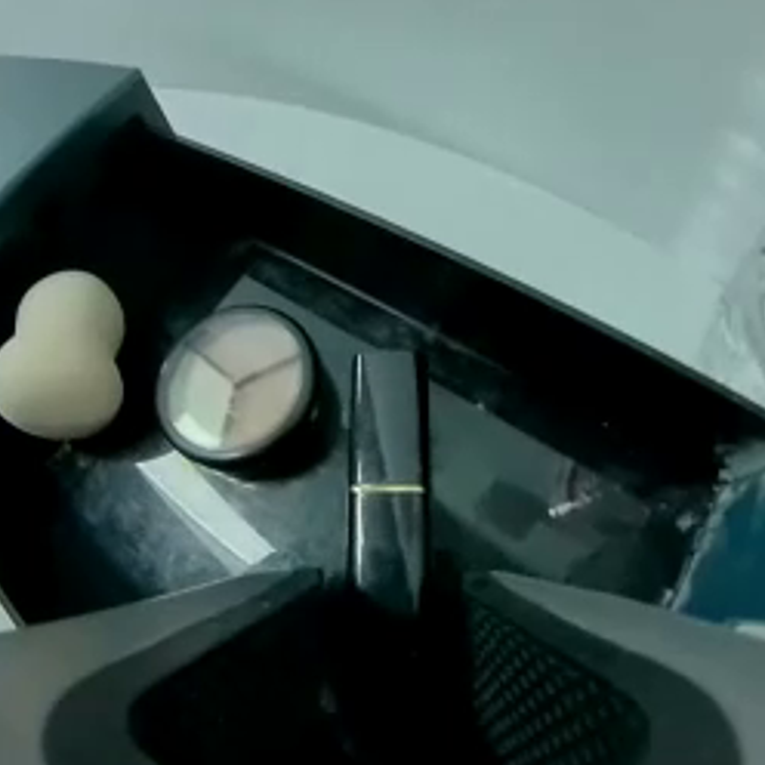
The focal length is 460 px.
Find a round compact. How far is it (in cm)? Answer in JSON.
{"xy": [235, 390], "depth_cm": 12.9}
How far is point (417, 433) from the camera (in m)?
0.117
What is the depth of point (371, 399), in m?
0.119
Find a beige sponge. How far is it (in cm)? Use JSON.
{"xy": [50, 359], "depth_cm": 11.6}
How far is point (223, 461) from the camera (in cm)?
11.9
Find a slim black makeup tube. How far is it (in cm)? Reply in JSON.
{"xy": [380, 476], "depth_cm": 11.3}
